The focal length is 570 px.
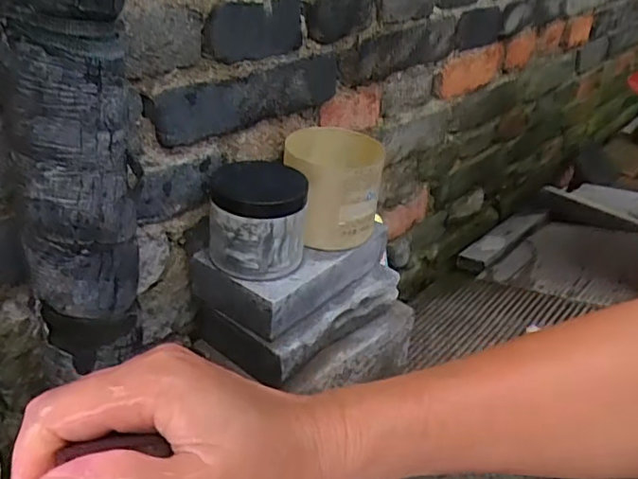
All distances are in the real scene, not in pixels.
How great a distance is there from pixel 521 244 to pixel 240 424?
0.963 m

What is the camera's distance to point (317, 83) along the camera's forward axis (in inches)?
24.33

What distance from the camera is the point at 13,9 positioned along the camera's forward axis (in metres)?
0.326

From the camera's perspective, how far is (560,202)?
3.962 ft

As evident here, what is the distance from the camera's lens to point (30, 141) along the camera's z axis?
0.357 meters

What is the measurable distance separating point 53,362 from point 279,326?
192 millimetres

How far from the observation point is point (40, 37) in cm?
33.0

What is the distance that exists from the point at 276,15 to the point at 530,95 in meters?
0.681

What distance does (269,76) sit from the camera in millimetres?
561

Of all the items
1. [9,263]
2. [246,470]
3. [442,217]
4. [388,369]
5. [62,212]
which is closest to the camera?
[246,470]

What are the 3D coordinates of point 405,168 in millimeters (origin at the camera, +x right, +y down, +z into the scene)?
(125, -102, 827)

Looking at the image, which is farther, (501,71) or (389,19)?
(501,71)

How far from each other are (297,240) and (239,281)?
0.215 ft

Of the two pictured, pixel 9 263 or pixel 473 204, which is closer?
pixel 9 263

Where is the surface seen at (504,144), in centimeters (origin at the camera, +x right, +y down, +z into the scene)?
(33.8, -17.4, 104.7)

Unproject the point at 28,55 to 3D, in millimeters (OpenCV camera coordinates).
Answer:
(-168, -107, 332)

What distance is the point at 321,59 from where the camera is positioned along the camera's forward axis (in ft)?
1.997

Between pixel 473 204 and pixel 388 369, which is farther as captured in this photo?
pixel 473 204

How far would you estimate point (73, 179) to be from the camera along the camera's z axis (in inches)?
14.43

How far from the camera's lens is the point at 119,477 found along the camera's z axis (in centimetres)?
17.8

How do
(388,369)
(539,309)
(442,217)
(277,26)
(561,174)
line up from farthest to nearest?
(561,174), (442,217), (539,309), (388,369), (277,26)

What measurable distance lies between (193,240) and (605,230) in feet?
2.833

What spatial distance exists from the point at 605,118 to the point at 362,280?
1122 mm
